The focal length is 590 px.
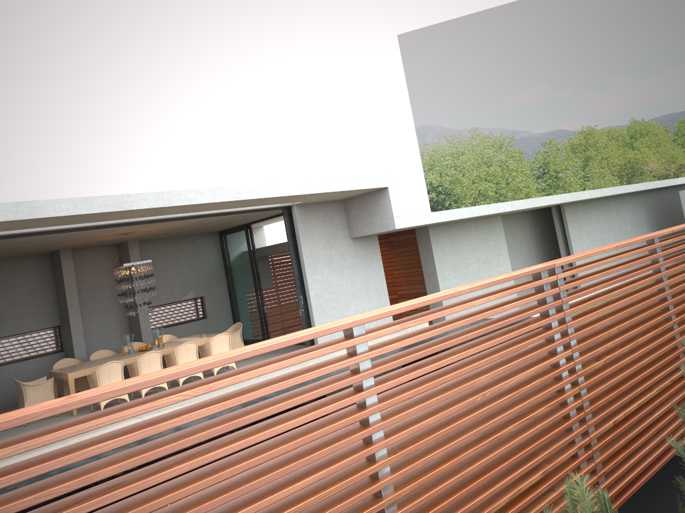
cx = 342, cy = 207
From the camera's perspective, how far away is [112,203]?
8.81 metres

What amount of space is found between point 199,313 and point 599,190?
12.8 meters

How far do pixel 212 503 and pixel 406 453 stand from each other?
3.47 feet

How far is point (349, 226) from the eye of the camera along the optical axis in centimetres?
1368

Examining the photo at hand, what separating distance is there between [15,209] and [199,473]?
6.88 m

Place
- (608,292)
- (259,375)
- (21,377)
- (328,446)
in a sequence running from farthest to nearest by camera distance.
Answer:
(21,377)
(608,292)
(328,446)
(259,375)

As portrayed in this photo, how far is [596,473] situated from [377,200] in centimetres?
913

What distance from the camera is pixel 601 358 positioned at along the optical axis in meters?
4.36

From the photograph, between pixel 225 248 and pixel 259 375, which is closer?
pixel 259 375

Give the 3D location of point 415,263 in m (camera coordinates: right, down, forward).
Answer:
(2.00, 1.56, 16.29)

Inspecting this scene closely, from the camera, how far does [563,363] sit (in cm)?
403

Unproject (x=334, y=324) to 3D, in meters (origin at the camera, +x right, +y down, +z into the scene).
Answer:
(-0.04, 0.57, 2.85)

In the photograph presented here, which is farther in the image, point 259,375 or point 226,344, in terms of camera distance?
point 226,344

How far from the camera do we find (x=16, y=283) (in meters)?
13.4

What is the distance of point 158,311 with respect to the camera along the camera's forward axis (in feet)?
51.1

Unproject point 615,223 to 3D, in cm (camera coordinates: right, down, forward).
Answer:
(1027, 62, 2227)

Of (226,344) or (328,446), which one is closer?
(328,446)

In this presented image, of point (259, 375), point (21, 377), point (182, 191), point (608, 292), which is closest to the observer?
point (259, 375)

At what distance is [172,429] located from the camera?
8497 millimetres

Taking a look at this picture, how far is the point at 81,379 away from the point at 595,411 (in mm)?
10885

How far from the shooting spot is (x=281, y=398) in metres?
2.63

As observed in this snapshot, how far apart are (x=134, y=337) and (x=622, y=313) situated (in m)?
12.7

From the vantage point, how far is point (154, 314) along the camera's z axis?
610 inches
